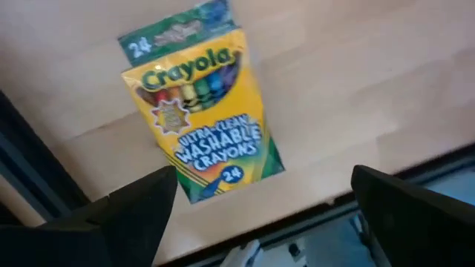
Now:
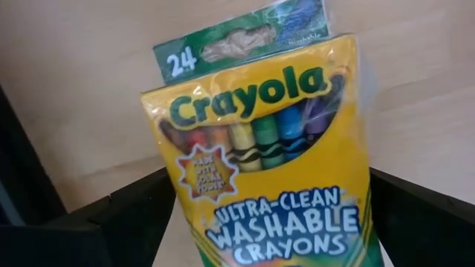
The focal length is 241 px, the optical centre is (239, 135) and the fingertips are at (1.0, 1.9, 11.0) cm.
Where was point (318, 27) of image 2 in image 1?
[226, 20]
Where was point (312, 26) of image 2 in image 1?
[222, 19]
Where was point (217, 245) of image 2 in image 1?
[183, 161]
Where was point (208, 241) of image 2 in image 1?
[177, 159]
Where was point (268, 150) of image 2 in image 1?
[205, 97]
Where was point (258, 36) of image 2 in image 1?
[190, 27]
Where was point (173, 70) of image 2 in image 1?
[135, 53]
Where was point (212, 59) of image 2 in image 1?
[162, 44]
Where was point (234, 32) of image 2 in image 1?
[174, 24]
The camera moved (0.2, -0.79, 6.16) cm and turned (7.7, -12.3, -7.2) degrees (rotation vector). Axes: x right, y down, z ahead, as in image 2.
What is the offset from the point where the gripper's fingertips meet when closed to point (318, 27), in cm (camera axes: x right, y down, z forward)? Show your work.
Same point in image 1: (226, 20)
Lens distortion: small
Without the rotation = (226, 20) rotated by (-7.7, 12.3, 7.2) degrees = (289, 59)
Parallax in y = 59 - 27 = 32 px
Pixels from centre = 59 - 135 = -76 px
Depth = (focal length * move down - pixels from centre * move ahead) / parallax = (241 * (-0.79) - (-76) * 6.16) / 32 = (-190.39 - (-468.16)) / 32 = 277.77 / 32 = 8.7 cm
Right of the camera = (x - centre x) * depth / focal length = (318 - 239) * 8.7 / 241 = 2.9 cm
Down from the camera = (y - centre y) * depth / focal length = (27 - 135) * 8.7 / 241 = -3.9 cm
Offset = (right, down, depth) - fingertips = (2.9, -3.9, 8.7) - (1.0, 1.9, 11.0) = (1.9, -5.8, -2.3) cm
Is that point where the fingertips would close? no
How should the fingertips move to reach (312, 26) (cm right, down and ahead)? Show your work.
Same point in image 1: (222, 19)
Lens distortion: small
Without the rotation = (222, 19) rotated by (-7.7, 12.3, 7.2) degrees = (286, 57)
Parallax in y = 57 - 26 = 31 px
Pixels from centre = 57 - 135 = -78 px
Depth = (focal length * move down - pixels from centre * move ahead) / parallax = (241 * (-0.79) - (-78) * 6.16) / 31 = (-190.39 - (-480.48)) / 31 = 290.09 / 31 = 9.4 cm
Right of the camera = (x - centre x) * depth / focal length = (312 - 239) * 9.4 / 241 = 2.8 cm
Down from the camera = (y - centre y) * depth / focal length = (26 - 135) * 9.4 / 241 = -4.3 cm
Offset = (right, down, depth) - fingertips = (2.8, -4.3, 9.4) - (1.0, 1.9, 11.0) = (1.8, -6.2, -1.6) cm
Is that point where the fingertips would close? no
